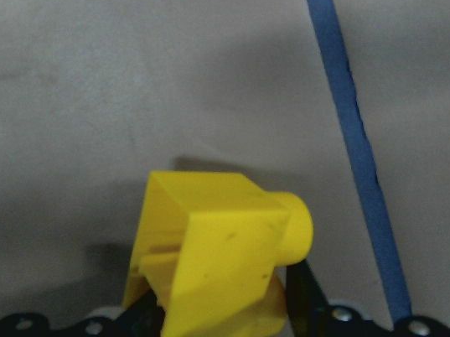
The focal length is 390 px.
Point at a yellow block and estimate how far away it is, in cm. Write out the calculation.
Location: (215, 257)
Endpoints: (135, 240), (274, 271)
Size in the image = √((274 - 135)² + (271 - 240)²) = 142 px
Real size ≈ 4.7 cm
Depth = focal length × real size / size in the image = 390 × 4.7 / 142 = 12.9 cm
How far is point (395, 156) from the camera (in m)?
0.163
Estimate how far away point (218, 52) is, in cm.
15.2
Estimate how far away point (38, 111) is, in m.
0.152
